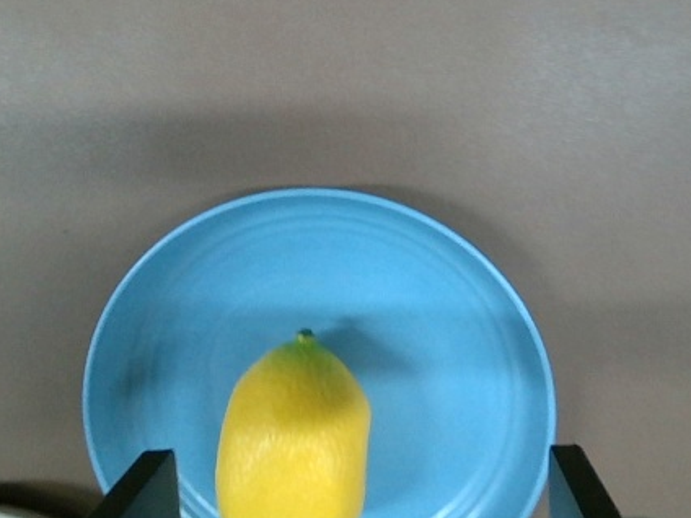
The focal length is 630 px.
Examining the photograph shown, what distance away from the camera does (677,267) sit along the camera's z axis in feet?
0.861

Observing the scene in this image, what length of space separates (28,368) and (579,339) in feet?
0.823

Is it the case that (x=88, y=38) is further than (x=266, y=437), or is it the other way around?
(x=88, y=38)

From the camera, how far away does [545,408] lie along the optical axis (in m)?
0.261

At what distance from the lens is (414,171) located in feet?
0.873

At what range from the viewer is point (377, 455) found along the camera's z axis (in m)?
0.287

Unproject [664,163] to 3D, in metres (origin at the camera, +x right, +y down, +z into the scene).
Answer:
(0.135, -0.040, 0.253)

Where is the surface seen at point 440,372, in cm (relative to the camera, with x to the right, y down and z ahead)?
(4.2, 4.9, 27.7)

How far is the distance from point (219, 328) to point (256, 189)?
0.204ft

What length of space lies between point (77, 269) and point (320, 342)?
0.113 meters

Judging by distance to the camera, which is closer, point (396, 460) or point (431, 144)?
point (431, 144)

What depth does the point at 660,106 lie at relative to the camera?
0.815ft

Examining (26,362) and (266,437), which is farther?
(26,362)

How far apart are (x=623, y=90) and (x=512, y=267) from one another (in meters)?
0.088

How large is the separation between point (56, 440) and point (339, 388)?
0.154 m

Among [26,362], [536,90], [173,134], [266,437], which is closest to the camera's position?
[266,437]

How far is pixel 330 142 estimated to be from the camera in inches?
10.52

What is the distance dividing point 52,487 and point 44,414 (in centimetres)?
3.7

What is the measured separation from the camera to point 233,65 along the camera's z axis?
0.869 ft

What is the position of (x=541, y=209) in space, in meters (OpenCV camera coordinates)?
(0.084, -0.021, 0.264)

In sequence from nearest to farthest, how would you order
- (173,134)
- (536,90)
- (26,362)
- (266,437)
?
(266,437)
(536,90)
(173,134)
(26,362)

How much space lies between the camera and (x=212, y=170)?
10.84 inches

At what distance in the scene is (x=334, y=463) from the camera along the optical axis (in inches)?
9.10
